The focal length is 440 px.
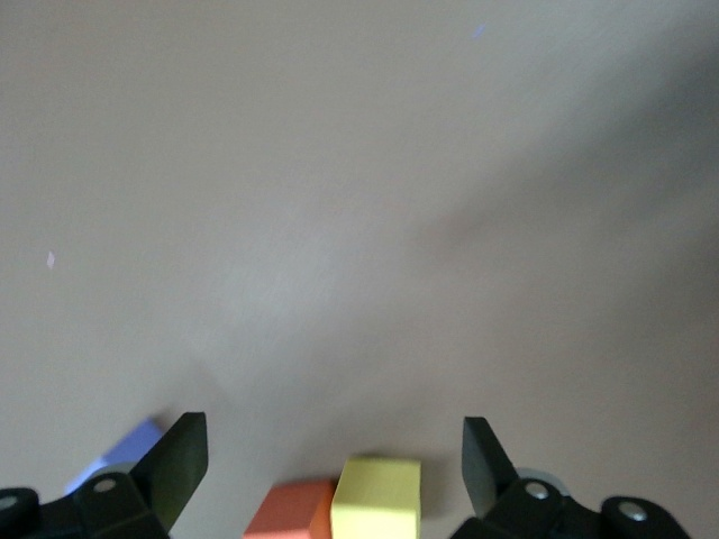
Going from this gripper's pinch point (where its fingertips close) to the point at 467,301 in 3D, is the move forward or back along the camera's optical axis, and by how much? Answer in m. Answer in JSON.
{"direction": "forward", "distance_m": 0.164}

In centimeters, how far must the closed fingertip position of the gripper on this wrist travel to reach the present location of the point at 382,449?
22.7

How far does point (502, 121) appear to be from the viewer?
0.974 ft

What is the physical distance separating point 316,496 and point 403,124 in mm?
312

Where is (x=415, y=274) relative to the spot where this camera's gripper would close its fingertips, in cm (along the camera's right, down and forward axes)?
(5.0, -6.2, 16.8)

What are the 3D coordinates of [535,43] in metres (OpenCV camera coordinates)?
(0.113, -0.152, 0.283)

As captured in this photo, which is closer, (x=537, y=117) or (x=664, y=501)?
(x=537, y=117)

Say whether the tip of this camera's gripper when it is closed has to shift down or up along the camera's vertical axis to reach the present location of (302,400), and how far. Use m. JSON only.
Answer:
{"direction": "down", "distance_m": 0.046}

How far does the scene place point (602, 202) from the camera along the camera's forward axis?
0.971ft

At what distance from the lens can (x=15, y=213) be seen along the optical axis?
0.389 metres

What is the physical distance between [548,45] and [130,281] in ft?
1.229

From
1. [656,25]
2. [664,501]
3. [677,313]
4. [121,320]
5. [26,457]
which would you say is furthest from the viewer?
[26,457]

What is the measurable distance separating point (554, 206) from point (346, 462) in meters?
0.265

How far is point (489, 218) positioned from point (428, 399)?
0.152m

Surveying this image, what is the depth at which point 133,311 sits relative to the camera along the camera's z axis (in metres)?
0.388

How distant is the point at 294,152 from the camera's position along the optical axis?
0.329 metres

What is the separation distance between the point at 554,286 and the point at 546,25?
17.5 cm

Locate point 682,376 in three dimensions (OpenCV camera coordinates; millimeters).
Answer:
(230, 74, 311)

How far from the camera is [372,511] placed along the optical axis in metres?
0.319

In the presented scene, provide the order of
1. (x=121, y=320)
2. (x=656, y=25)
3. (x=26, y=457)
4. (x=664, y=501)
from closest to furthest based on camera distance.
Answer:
1. (x=656, y=25)
2. (x=664, y=501)
3. (x=121, y=320)
4. (x=26, y=457)

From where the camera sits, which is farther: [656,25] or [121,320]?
[121,320]

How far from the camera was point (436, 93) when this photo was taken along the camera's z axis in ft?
0.988

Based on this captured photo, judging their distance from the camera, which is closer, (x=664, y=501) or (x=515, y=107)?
(x=515, y=107)

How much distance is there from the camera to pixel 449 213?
0.317 meters

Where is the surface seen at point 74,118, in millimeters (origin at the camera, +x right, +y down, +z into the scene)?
(-239, -129, 357)

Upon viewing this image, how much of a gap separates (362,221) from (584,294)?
170mm

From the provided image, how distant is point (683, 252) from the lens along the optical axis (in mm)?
293
